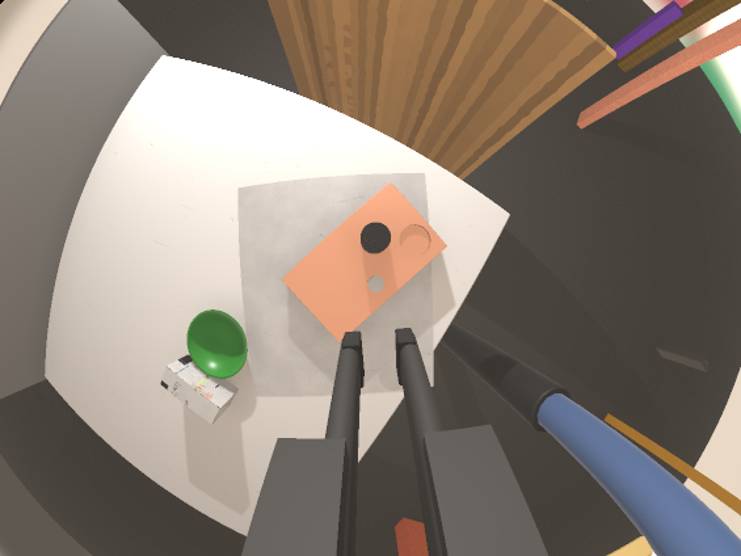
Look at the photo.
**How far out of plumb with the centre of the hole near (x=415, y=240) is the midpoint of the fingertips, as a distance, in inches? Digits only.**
4.0

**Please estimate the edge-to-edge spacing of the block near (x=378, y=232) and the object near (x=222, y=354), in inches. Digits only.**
3.5

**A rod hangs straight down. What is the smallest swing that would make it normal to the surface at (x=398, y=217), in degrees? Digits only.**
0

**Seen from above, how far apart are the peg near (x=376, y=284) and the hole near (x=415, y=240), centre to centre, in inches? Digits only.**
3.0

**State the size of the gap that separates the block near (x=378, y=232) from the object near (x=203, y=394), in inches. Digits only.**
7.1

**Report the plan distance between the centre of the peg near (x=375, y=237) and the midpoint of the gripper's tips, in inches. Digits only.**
3.1

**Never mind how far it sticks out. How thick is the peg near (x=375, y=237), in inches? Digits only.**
1.4

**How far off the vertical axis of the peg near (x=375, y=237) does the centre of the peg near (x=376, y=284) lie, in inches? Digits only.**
2.2

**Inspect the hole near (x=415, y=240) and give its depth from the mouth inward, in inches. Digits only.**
0.2

